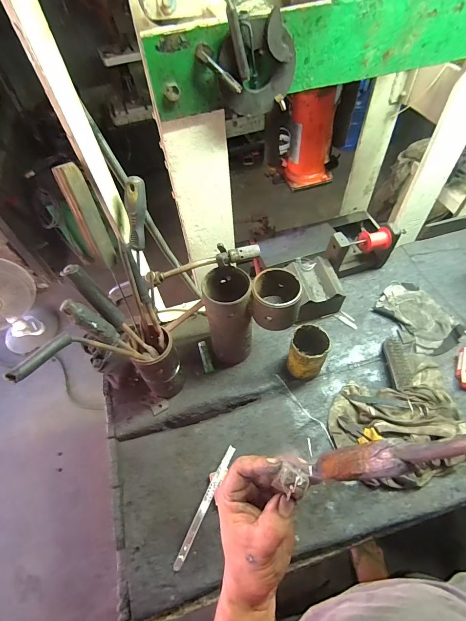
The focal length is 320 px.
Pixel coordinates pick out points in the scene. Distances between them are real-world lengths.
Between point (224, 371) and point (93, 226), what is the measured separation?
0.415 meters

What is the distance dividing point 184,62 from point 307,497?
2.595 feet

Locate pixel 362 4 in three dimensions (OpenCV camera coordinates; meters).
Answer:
(0.212, -0.503, 0.518)

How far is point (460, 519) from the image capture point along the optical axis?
1.463 meters

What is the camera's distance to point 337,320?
0.787 m

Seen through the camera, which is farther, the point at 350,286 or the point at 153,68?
the point at 350,286

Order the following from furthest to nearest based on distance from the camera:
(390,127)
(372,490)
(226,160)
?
1. (390,127)
2. (226,160)
3. (372,490)

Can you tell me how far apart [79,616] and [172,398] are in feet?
3.597

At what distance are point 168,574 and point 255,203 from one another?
2.288m

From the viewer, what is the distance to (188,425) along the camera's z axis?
26.23 inches

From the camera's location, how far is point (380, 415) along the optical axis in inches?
23.97

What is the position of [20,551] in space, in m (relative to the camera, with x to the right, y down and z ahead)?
(-0.869, 0.985, 1.288)

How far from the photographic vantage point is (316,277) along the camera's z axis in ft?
2.465

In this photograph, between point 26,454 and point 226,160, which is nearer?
point 226,160

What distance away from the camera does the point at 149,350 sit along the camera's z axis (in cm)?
58.6

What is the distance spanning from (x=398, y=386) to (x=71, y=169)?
0.682m

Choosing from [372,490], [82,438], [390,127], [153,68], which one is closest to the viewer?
[153,68]

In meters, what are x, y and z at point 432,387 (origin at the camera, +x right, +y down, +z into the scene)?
(0.403, 0.156, 0.637)

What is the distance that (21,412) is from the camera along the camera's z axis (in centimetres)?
156.8

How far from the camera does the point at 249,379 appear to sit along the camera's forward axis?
2.334 feet

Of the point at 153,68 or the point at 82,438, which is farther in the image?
the point at 82,438

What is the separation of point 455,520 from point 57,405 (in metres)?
1.998

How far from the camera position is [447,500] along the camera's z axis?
0.549 m
